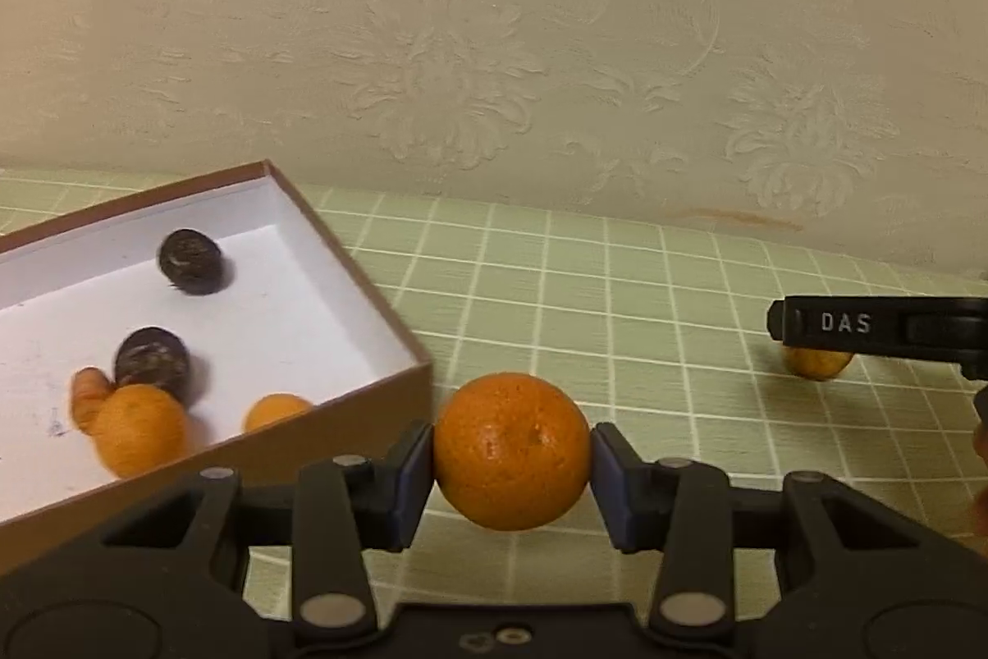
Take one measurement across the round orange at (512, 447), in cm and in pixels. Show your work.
Real size ~ 3.9 cm
Edge pixels: (512, 372), (512, 530)
Apparent size = 530 - 372 = 158 px
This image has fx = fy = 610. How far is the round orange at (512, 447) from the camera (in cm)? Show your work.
Depth = focal length * real size / apparent size = 610 * 3.9 / 158 = 15.1 cm
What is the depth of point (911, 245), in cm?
43.2
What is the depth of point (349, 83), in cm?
40.1
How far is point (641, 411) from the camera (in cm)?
27.5
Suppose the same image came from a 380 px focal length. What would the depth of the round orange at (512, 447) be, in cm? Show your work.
Depth = focal length * real size / apparent size = 380 * 3.9 / 158 = 9.4 cm
